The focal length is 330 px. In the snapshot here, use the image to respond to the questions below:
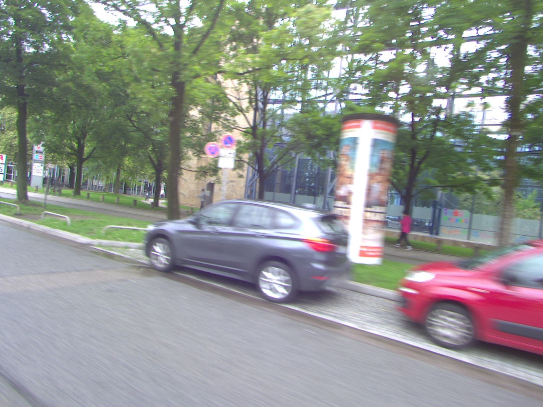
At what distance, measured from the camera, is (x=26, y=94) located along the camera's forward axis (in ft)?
50.0

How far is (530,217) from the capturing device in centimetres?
2592

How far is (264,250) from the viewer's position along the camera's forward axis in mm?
5510

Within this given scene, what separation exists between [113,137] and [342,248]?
1771cm

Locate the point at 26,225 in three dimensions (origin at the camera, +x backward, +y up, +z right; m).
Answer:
(-10.38, -0.67, -7.52)

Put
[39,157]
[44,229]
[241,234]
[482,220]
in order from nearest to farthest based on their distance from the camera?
[241,234], [44,229], [482,220], [39,157]

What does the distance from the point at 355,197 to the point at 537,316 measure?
5.11 metres

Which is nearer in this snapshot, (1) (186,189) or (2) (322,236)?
(2) (322,236)

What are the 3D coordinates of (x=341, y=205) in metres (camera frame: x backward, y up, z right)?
(-8.82, -0.06, 1.85)

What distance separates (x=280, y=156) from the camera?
77.3 ft

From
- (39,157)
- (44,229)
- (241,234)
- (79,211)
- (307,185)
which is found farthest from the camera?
(39,157)

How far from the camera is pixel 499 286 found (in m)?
4.01

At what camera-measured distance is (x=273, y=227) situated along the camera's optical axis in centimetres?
553

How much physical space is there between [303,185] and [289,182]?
1592mm

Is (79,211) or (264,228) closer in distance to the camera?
(264,228)

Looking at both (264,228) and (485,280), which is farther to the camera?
(264,228)

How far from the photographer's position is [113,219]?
13926 millimetres

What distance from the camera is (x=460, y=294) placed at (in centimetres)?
419

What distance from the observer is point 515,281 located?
386cm

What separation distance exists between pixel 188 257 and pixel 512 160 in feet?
23.3

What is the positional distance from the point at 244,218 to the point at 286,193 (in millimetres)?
23501

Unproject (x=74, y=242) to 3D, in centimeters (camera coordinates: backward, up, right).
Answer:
(-883, -99, -514)

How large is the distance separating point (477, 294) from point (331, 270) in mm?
1986
